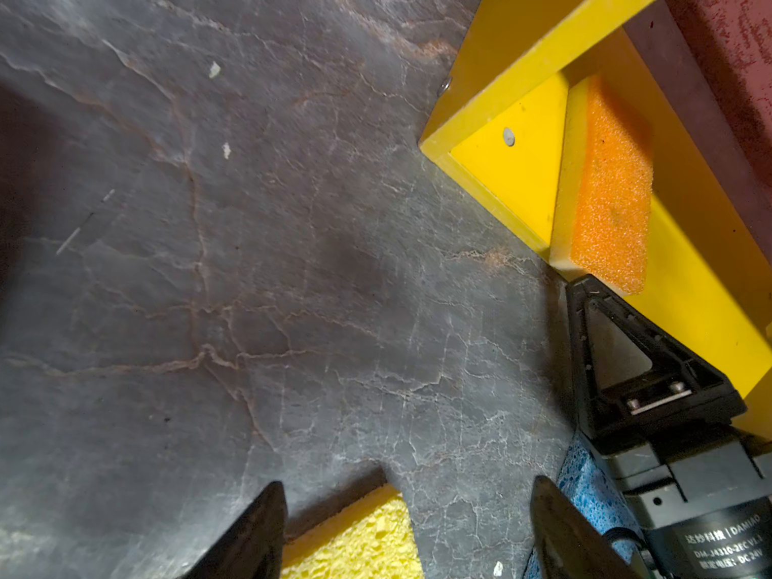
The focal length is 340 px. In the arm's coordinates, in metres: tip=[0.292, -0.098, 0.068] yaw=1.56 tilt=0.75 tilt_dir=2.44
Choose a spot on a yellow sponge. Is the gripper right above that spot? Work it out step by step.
Yellow sponge: at (600, 233)
Spot straight below the gripper: (331, 441)
Gap right in the picture ≈ 0.150 m
Gap up in the picture ≈ 0.098 m
Picture right, in the arm's axes = (cos(yaw), sin(yaw)) = (cos(1.56), sin(1.56)) = (0.011, 1.000)
Picture up, in the arm's axes = (-sin(yaw), cos(yaw)) = (-1.000, 0.011)
Move = gap right · picture right + gap up · picture up = 0.150 · (0.011, 1.000) + 0.098 · (-1.000, 0.011) = (-0.096, 0.151) m
Target = tip + move = (0.292, -0.098) + (-0.096, 0.151) = (0.196, 0.053) m
Distance to move = √((-0.096)² + 0.151²) = 0.179 m
Lined up (within 0.02 m)? 0.179 ≥ 0.02, so no
